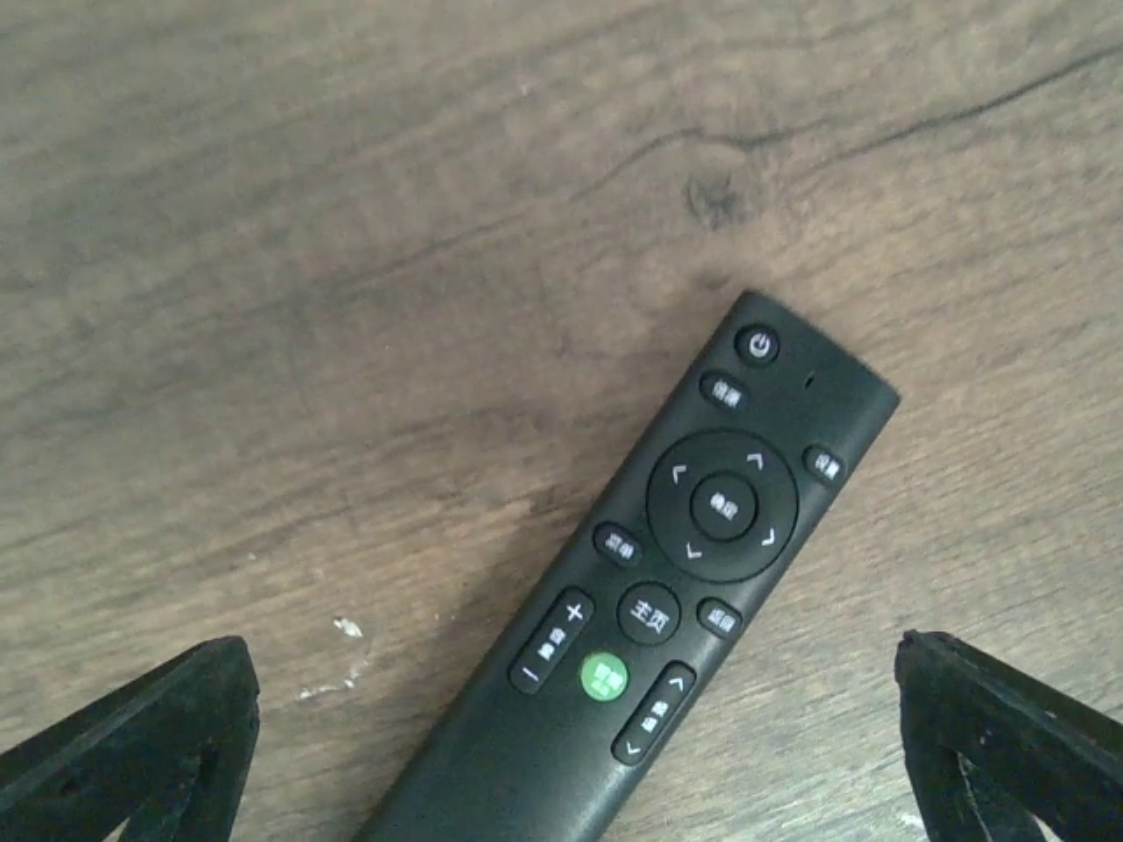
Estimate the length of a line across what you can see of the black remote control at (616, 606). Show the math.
Real span ~ 3.8 cm
Opposite edges: (553, 561), (712, 674)
Span in the image = sqrt((712 - 553)**2 + (674 - 561)**2) = 195 px
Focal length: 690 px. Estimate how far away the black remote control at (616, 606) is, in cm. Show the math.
Distance = focal length * real span / span in the image = 690 * 3.8 / 195 = 13.4 cm
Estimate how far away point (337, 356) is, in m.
0.144
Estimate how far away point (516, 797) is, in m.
0.129
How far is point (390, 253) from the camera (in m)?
0.145
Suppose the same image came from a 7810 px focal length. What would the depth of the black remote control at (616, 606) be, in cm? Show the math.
Distance = focal length * real span / span in the image = 7810 * 3.8 / 195 = 152.2 cm
